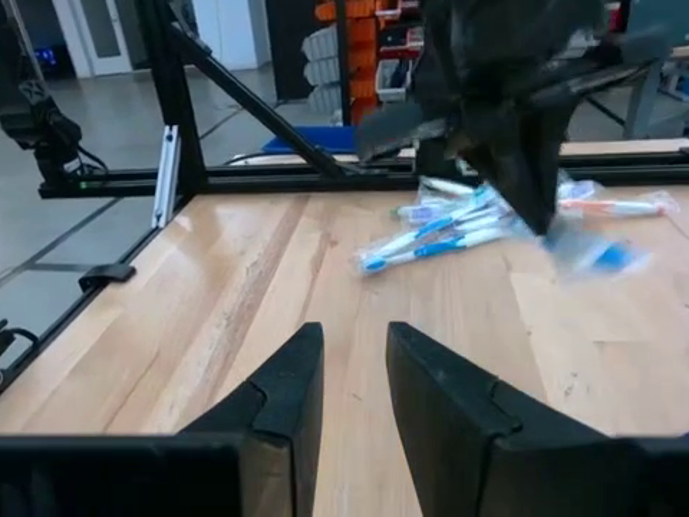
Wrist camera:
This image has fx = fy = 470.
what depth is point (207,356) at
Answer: 38.2 centimeters
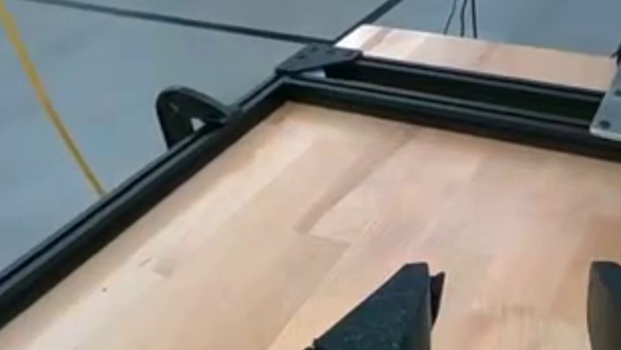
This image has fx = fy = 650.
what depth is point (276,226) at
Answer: 46.1 centimeters
